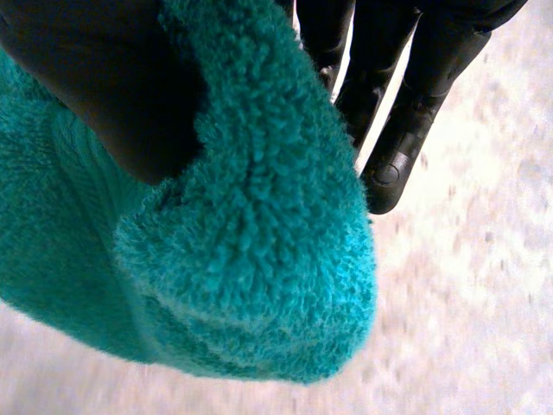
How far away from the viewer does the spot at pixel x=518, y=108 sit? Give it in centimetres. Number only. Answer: 68.3
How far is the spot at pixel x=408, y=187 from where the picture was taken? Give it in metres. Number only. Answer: 0.575
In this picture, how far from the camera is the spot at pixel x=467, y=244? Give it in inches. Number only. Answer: 22.6
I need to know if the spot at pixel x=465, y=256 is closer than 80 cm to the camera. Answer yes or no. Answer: Yes
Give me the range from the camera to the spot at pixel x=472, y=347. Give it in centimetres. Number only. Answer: 52.7
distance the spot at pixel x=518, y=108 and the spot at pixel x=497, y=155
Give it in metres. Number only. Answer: 0.133
